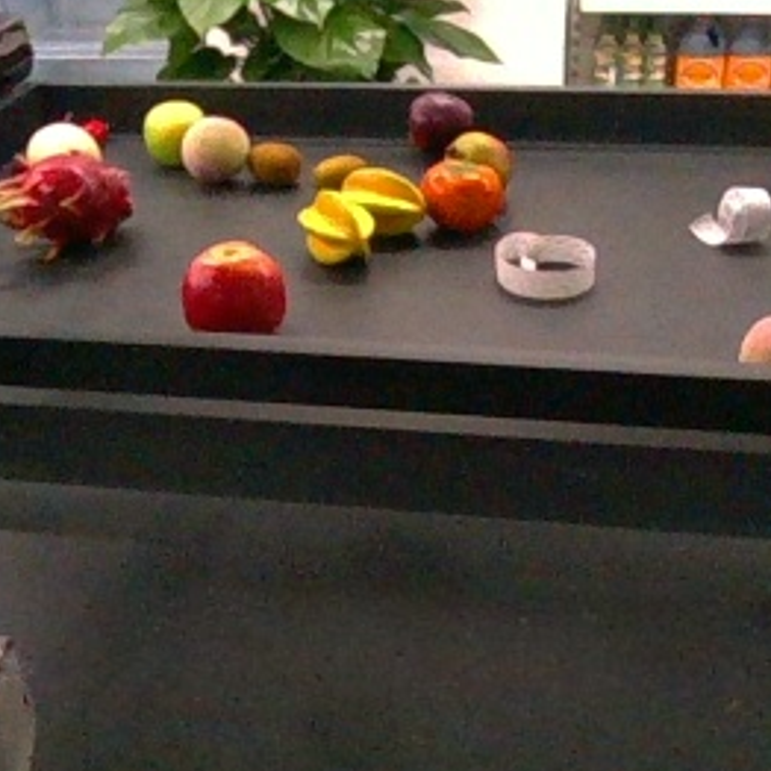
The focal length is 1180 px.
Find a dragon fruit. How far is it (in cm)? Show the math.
Pixel: (57, 201)
Opposite edges: (20, 160), (101, 241)
Size in pixels = √((101 - 20)² + (241 - 160)²) = 115 px
True size ≈ 12.3 cm
Distance from the camera = focal length · true size / size in pixels = 1180 · 12.3 / 115 = 126.2 cm
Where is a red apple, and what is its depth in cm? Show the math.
Pixel: (233, 281)
Opposite edges: (183, 286), (283, 286)
Size in pixels = 283 - 183 = 100 px
True size ≈ 9.0 cm
Distance from the camera = focal length · true size / size in pixels = 1180 · 9.0 / 100 = 106.2 cm
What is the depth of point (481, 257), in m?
1.230
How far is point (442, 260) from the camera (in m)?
1.225
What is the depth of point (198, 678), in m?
0.708
